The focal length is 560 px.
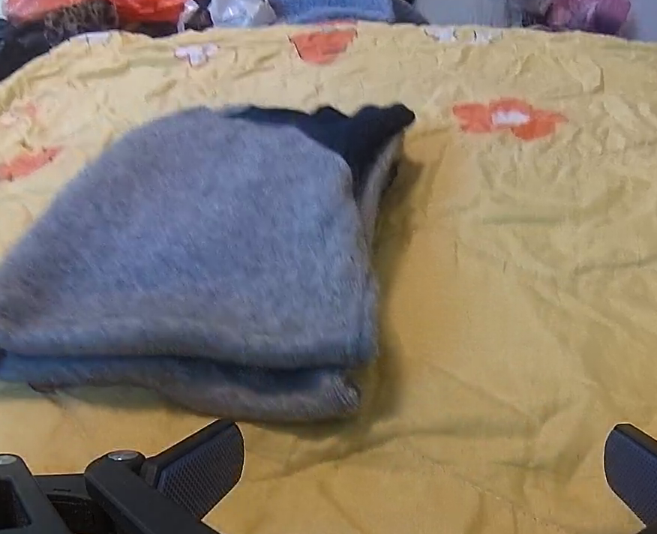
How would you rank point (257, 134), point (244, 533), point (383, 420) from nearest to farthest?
point (244, 533) → point (383, 420) → point (257, 134)

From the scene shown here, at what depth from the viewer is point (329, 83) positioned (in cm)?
54.2

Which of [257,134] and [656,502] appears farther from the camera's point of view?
[257,134]

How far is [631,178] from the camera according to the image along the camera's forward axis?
331 millimetres

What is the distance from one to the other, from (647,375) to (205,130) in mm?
280

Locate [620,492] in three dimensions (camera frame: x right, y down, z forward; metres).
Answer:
(0.064, 0.051, 0.106)

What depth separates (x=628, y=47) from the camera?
0.633 metres

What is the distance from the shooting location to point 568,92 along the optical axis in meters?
0.485

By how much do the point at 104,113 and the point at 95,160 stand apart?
0.272 metres

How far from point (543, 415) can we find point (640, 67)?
53.4cm

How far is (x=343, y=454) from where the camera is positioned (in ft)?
0.619

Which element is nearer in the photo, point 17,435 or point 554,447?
point 554,447

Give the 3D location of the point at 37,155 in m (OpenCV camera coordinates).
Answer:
(-0.278, -0.105, 0.469)

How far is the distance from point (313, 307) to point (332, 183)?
2.69 inches

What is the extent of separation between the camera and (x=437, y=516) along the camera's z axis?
0.164 m

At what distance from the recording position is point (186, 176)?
0.300 metres

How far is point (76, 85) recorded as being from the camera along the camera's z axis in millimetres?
641

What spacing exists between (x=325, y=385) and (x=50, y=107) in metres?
0.566

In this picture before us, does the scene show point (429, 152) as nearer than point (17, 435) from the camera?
No

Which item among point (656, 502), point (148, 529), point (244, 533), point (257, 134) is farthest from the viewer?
point (257, 134)

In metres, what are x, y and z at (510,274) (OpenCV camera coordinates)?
(0.088, 0.003, 0.261)

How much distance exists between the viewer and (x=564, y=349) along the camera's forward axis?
0.215m

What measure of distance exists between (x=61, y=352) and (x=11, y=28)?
111.2 centimetres
